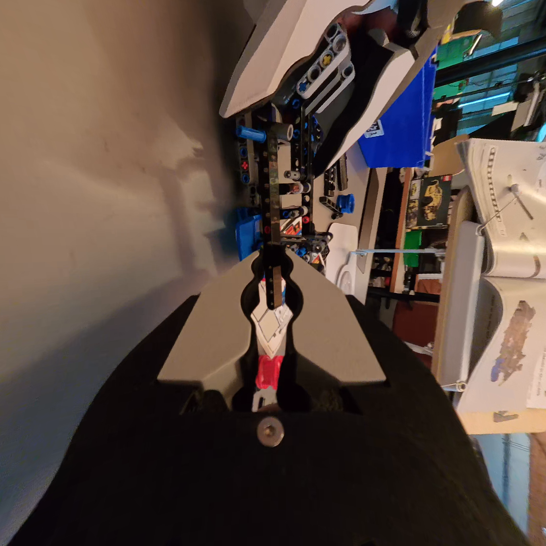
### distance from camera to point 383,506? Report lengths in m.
0.040 metres

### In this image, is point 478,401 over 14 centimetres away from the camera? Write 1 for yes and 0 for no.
1

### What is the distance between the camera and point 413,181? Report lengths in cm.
177.5 centimetres

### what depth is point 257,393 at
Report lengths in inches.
9.0 inches

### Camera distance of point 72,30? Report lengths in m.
0.094 metres

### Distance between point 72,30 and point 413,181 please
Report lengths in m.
2.139 metres

